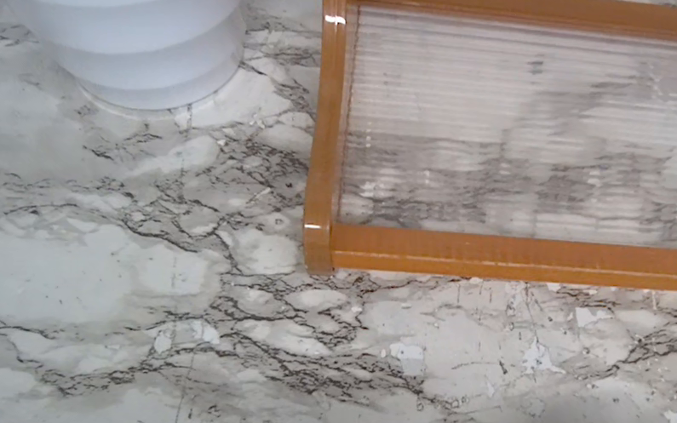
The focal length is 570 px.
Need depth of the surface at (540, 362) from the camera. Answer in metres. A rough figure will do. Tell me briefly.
In this image, the depth of the surface at (540, 362) is roughly 0.24 m.

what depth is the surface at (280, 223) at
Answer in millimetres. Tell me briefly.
The range from the camera to the surface at (280, 223) is 291 mm.

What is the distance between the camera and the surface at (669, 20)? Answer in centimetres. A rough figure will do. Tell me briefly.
Along the camera's viewing axis, the surface at (669, 20) is 35 cm out.

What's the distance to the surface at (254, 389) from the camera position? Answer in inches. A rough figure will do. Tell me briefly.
The surface at (254, 389) lies at roughly 10 in from the camera.

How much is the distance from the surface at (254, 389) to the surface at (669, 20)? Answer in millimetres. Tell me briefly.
The distance separating the surface at (254, 389) and the surface at (669, 20) is roughly 324 mm.

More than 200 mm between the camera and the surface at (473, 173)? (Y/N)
Y

